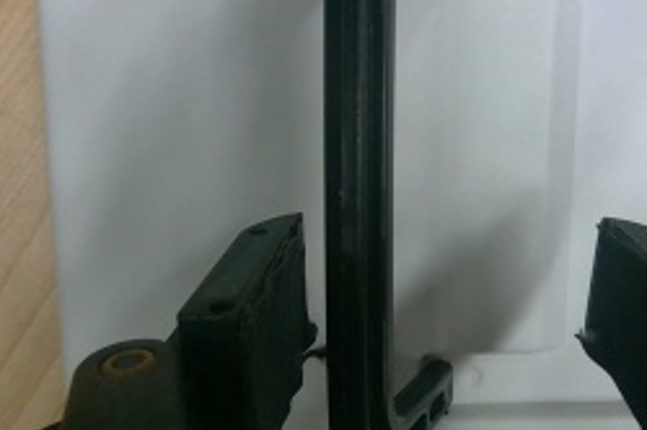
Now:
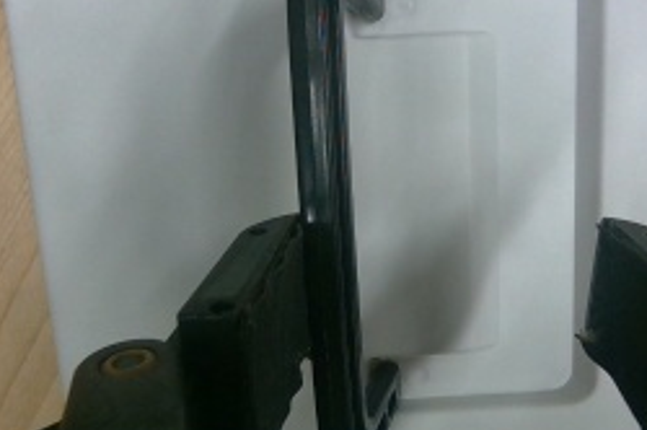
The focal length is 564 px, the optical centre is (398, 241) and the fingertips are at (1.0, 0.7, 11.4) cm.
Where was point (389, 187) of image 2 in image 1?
[447, 167]
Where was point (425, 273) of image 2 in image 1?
[479, 265]
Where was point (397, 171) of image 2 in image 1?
[461, 148]
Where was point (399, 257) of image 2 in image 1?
[451, 247]
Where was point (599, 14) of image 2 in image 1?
out of view
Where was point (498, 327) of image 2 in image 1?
[564, 326]
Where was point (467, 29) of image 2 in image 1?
out of view
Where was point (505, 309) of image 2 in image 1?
[573, 307]
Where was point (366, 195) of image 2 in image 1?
[414, 177]
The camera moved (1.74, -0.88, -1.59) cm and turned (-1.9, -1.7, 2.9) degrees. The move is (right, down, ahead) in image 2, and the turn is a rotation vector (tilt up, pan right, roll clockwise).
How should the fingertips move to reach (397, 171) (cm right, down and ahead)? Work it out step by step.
In image 1: (461, 148)
Lens distortion: small
With the camera's turn undone = (461, 148) rotated by (1.9, 1.7, -2.9) degrees = (473, 125)
Shift in x = 473 − 397 = 76 px
Pixels from centre = 473 − 398 = 75 px
Depth = (focal length × move right − pixels from centre × move ahead) ÷ shift = (564 × 1.74 − 75 × (-1.59)) ÷ 76 = (981.36 − (-119.25)) ÷ 76 = 1100.61 ÷ 76 = 14.5 cm
Right of the camera = (x − centre x) × depth ÷ focal length = (397 − 398) × 14.5 ÷ 564 = 0.0 cm
Down from the camera = (y − centre y) × depth ÷ focal length = (171 − 241) × 14.5 ÷ 564 = -1.8 cm
Offset = (right, down, depth) − fingertips = (0.0, -1.8, 14.5) − (1.0, 0.7, 11.4) = (-1.0, -2.5, 3.1) cm
Between the fingers? no
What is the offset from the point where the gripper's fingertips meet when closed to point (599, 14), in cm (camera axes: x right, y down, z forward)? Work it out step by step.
In image 1: out of view, so can't triangulate
Depth by eye ≈ 13.2 cm
Right of the camera = (x − centre x) × depth ÷ focal length = (599 − 398) × 13.2 ÷ 564 = 4.7 cm
Down from the camera = (y − centre y) × depth ÷ focal length = (14 − 241) × 13.2 ÷ 564 = -5.3 cm
Offset = (right, down, depth) − fingertips = (4.7, -5.3, 13.2) − (1.0, 0.7, 11.4) = (3.7, -6.0, 1.8) cm
Between the fingers? no
